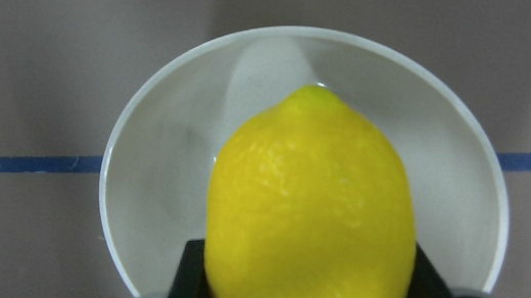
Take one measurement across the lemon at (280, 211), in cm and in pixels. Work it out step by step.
Real span ~ 5.8 cm
Edge pixels: (207, 211), (412, 211)
Apparent span = 412 - 207 = 205 px
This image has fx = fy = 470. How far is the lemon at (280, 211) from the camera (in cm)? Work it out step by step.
Distance from the camera = focal length * real span / apparent span = 470 * 5.8 / 205 = 13.3 cm
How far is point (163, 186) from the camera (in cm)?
21.6
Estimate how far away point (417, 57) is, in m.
0.222
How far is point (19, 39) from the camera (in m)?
0.250
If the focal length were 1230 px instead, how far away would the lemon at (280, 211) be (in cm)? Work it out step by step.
Distance from the camera = focal length * real span / apparent span = 1230 * 5.8 / 205 = 34.8 cm
